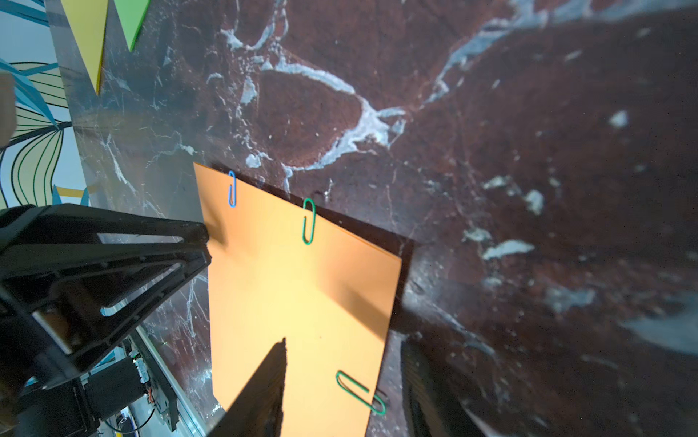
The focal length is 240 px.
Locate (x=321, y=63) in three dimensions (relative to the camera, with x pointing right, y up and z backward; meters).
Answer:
(-0.008, 0.054, -0.094)

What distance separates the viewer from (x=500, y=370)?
0.255ft

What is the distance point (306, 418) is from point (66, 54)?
1.665ft

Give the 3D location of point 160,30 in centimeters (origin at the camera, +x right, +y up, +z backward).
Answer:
(-12.1, 11.5, -16.3)

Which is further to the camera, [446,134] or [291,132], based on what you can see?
[291,132]

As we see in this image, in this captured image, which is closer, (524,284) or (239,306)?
(524,284)

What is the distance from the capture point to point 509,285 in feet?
0.234

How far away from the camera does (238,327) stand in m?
0.181

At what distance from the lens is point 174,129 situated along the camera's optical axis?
181 millimetres

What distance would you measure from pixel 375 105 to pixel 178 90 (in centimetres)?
15.3

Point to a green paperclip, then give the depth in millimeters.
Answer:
(361, 391), 117 millimeters

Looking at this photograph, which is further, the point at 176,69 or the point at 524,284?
the point at 176,69

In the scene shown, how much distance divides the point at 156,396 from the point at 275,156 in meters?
0.452

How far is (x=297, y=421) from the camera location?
0.156 meters

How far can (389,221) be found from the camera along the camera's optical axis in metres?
0.091

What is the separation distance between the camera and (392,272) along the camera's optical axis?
0.301ft

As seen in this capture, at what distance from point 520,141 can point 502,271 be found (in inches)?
1.34

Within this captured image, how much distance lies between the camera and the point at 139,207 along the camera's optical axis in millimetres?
269
